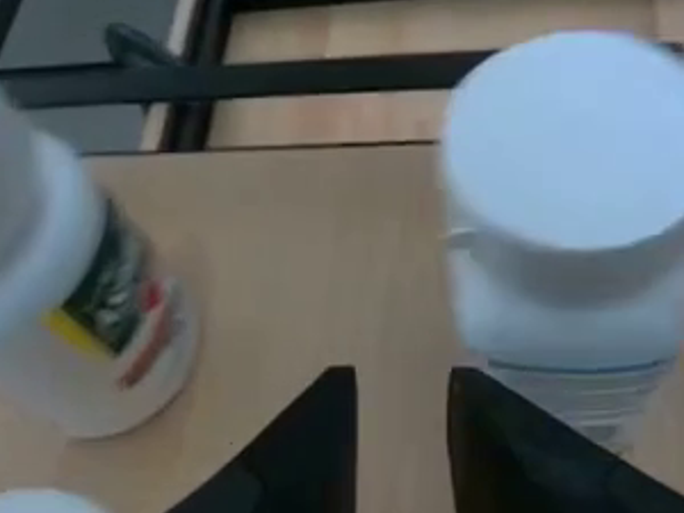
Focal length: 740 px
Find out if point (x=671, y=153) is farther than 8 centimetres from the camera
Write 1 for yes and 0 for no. 1
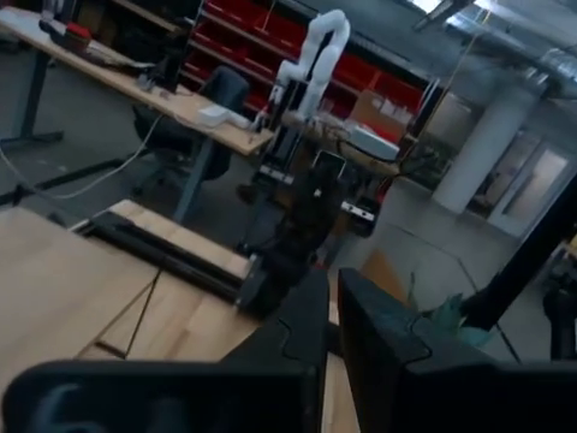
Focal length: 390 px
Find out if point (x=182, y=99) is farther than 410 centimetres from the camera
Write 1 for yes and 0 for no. 0
